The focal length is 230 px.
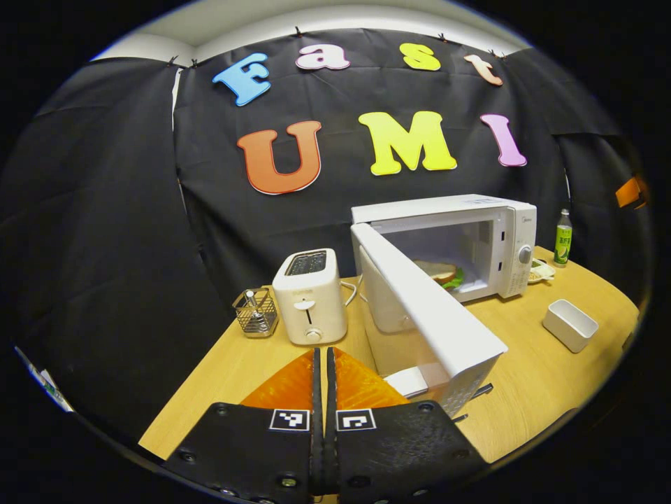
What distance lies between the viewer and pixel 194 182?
0.633m

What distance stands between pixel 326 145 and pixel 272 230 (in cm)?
38.0

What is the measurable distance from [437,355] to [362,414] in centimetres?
4.9

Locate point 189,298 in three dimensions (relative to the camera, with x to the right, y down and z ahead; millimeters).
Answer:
(-500, 179, 631)

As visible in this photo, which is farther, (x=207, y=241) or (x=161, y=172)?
(x=207, y=241)

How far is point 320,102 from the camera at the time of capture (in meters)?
0.636

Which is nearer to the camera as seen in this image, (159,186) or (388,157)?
(159,186)

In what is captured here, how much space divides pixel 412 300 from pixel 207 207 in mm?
754

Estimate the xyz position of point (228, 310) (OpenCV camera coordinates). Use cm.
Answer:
(-42.4, 26.4, 79.2)

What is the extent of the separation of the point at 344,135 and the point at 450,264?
582 millimetres

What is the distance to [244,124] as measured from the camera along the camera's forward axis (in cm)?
62.5

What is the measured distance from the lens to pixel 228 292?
78.5 centimetres

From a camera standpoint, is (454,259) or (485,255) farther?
(454,259)

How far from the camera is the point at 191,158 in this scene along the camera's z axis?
60.8cm

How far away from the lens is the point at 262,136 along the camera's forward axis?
64.9 cm

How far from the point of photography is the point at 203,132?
596mm

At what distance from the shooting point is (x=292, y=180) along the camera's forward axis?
70.3cm

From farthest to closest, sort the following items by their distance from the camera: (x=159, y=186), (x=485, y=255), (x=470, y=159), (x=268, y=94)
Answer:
(x=470, y=159)
(x=268, y=94)
(x=159, y=186)
(x=485, y=255)

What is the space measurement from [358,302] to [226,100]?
92.5cm

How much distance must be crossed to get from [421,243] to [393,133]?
0.476m

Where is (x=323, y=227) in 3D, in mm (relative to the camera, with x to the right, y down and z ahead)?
(-39, -96, 750)

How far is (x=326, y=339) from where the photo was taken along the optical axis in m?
0.397

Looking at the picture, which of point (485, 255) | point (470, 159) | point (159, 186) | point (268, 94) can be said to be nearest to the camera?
point (485, 255)
